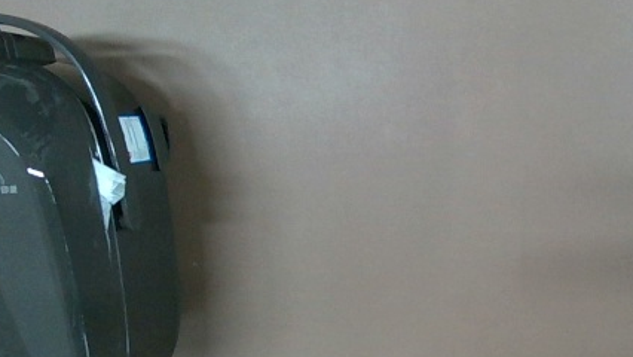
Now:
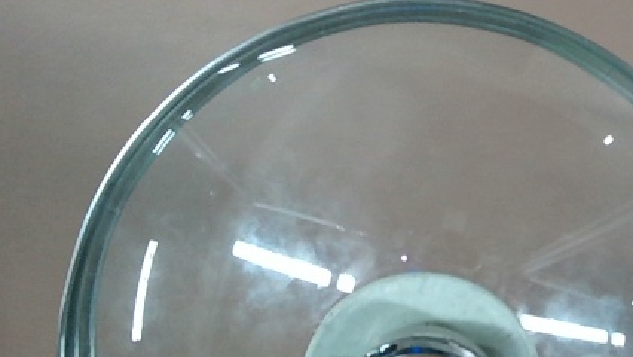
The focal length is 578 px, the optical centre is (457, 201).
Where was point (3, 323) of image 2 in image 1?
[287, 176]
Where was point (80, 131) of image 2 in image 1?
[303, 31]
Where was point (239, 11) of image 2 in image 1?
out of view
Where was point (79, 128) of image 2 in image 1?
[301, 30]
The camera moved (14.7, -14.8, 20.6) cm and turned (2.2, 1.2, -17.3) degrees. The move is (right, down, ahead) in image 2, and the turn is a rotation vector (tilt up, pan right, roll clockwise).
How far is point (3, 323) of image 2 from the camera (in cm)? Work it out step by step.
Match in image 1: (287, 176)
Lens distortion: small
With the camera's turn undone = (287, 176) rotated by (-2.2, -1.2, 17.3) degrees = (286, 146)
Parallax in x = 286 − 3 = 283 px
Pixels from centre = 286 − 457 = -171 px
Depth = (focal length × move right − pixels from centre × move ahead) ÷ parallax = (578 × 14.7 − (-171) × 20.6) ÷ 283 = (8496.6 − (-3522.6)) ÷ 283 = 12019.2 ÷ 283 = 42.5 cm
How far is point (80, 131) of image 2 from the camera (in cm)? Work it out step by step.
Match in image 1: (303, 31)
Lens distortion: small
With the camera's turn undone = (303, 31) rotated by (-2.2, -1.2, 17.3) degrees = (346, 14)
Parallax in x = 346 − 80 = 266 px
Pixels from centre = 346 − 457 = -111 px
Depth = (focal length × move right − pixels from centre × move ahead) ÷ parallax = (578 × 14.7 − (-111) × 20.6) ÷ 266 = (8496.6 − (-2286.6)) ÷ 266 = 10783.2 ÷ 266 = 40.5 cm
